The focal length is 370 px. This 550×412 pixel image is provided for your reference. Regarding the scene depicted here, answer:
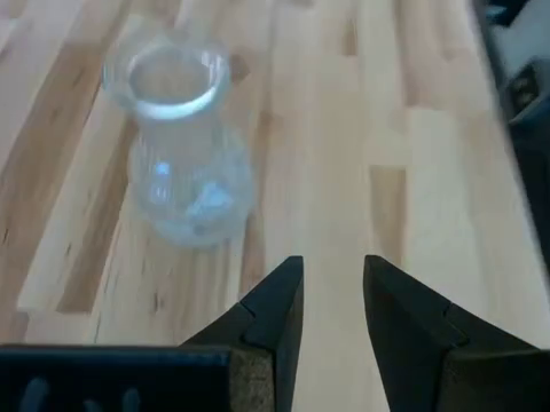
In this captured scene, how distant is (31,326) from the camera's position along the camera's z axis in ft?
0.761

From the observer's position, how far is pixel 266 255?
0.264 meters

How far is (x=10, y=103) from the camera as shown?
1.014 ft

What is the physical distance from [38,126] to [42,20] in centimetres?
12.6

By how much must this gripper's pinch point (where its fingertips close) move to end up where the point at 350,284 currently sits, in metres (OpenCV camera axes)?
(0.034, 0.035, 0.149)

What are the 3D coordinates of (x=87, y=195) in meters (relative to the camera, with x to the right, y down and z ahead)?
(-0.133, -0.008, 0.276)

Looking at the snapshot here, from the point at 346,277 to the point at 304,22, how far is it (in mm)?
277

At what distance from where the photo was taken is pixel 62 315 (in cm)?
23.6

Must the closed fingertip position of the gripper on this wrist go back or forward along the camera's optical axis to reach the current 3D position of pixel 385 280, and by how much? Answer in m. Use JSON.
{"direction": "back", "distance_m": 0.024}

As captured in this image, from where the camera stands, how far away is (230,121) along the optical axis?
1.043 feet

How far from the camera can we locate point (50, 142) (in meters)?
0.295

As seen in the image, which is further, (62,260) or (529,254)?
(529,254)

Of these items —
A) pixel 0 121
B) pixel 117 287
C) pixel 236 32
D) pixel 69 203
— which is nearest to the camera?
pixel 117 287

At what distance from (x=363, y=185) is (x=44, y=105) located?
265mm

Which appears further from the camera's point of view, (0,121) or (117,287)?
(0,121)

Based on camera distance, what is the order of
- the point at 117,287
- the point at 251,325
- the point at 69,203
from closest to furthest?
the point at 251,325 → the point at 117,287 → the point at 69,203

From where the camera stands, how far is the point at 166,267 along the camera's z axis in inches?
10.04

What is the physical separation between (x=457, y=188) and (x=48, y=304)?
31.1cm

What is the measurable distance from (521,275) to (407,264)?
93 millimetres

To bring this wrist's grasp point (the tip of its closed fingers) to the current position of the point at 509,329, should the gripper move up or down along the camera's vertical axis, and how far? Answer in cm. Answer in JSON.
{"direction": "down", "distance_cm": 6.8}

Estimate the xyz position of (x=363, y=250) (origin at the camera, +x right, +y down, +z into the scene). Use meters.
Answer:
(0.066, 0.033, 0.271)

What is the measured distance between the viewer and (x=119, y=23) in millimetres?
364

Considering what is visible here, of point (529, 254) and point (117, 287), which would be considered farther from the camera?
point (529, 254)

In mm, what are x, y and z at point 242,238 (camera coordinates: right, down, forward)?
(-23, 23, 268)

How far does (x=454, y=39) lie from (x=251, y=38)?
0.741 feet

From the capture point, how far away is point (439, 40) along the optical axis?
395 mm

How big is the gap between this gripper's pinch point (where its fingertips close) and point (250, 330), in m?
0.051
